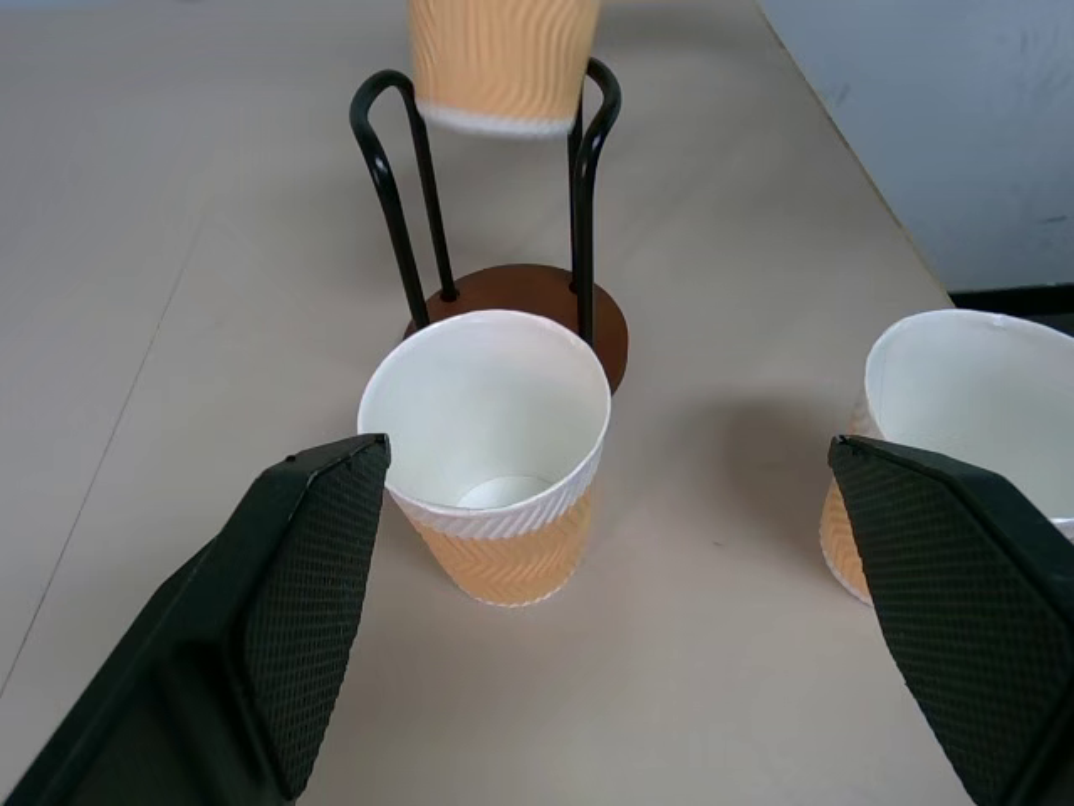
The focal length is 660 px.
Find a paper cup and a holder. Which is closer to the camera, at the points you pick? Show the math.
Paper cup: at (490, 403), depth ≈ 23.1 cm
Holder: at (467, 294), depth ≈ 32.8 cm
Depths: 23.1 < 32.8
Answer: paper cup
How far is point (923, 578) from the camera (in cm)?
8.0
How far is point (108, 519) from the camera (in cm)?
27.5
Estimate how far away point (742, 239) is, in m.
0.35
